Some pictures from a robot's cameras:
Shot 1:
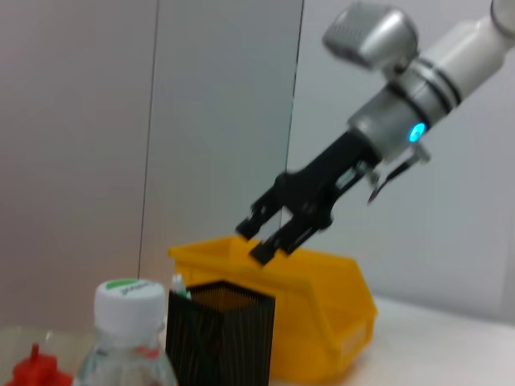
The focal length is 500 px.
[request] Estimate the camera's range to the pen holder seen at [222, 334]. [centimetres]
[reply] 41.9 centimetres
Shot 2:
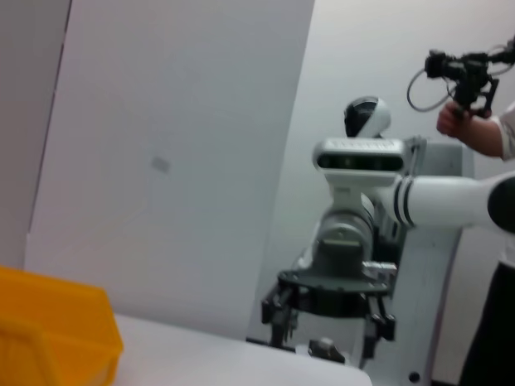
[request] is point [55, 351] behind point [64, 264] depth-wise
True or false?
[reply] false
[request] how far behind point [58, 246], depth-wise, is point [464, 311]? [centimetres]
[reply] 127.9 centimetres
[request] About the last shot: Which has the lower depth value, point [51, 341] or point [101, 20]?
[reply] point [51, 341]
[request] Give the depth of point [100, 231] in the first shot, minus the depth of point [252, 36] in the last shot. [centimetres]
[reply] -26.5 centimetres
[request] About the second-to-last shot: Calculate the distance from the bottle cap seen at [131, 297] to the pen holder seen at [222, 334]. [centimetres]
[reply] 20.9 centimetres
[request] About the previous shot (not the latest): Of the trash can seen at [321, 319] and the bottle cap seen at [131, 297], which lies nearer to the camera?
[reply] the bottle cap
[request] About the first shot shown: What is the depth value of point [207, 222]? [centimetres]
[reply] 76.4 centimetres
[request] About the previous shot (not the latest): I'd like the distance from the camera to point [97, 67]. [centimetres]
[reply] 54.7 centimetres
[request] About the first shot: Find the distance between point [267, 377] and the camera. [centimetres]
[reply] 47.6 centimetres
